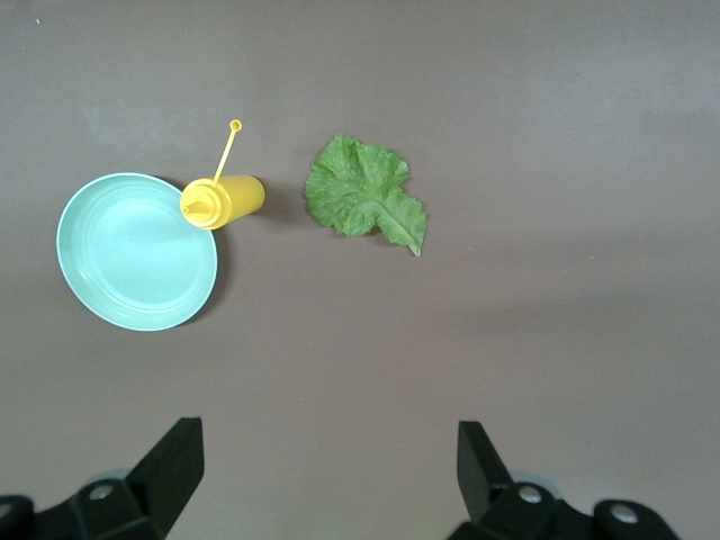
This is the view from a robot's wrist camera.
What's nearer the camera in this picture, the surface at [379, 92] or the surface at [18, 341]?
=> The surface at [379, 92].
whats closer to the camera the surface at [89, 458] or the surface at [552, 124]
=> The surface at [552, 124].
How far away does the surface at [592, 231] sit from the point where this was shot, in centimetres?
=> 54 centimetres.
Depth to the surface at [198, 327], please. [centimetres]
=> 58 centimetres.
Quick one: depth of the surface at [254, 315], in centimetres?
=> 58 centimetres.
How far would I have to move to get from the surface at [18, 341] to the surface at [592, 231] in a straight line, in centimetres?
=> 77 centimetres.
